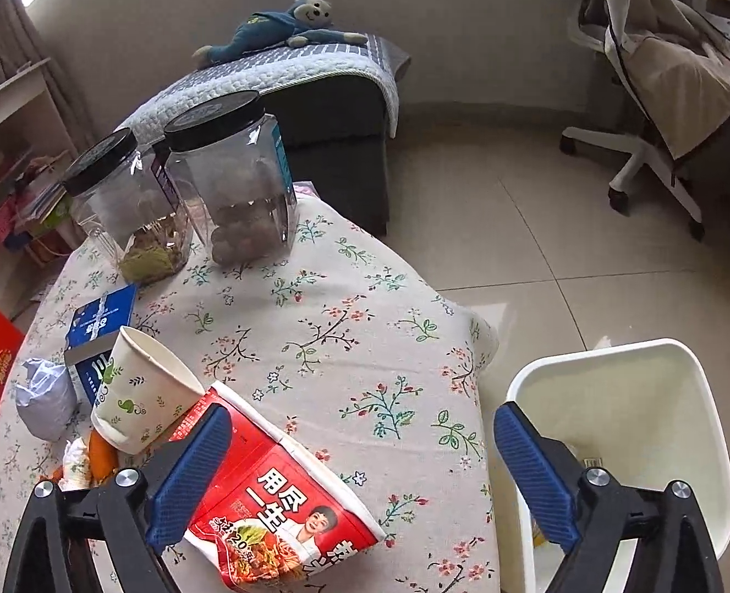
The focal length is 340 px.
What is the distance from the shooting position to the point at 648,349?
21.8 cm

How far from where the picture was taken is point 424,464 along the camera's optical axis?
0.647 ft

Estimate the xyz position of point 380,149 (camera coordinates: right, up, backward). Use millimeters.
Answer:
(27, 254, -549)

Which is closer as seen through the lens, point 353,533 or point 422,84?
point 353,533

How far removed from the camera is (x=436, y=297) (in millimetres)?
287

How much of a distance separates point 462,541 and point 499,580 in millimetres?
40

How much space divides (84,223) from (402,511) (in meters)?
0.388

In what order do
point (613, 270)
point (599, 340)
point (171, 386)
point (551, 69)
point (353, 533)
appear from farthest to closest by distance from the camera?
point (551, 69) > point (613, 270) > point (599, 340) > point (171, 386) > point (353, 533)

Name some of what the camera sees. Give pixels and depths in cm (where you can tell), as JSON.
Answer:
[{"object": "red noodle packet", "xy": [283, 512], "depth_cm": 15.4}, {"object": "floral worktop", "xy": [365, 308], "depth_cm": 28.2}, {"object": "white bin", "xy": [695, 396]}]

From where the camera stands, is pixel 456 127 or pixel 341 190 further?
pixel 456 127

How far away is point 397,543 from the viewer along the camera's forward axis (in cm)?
16.6

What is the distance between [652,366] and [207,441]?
0.347m

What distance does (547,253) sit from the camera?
0.653m

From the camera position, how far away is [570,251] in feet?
2.134

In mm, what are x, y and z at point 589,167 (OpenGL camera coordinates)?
(724, 430, -869)

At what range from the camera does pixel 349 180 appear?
59.9 cm

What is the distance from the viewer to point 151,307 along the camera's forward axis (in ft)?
1.012

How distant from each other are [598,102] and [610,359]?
1.237 meters
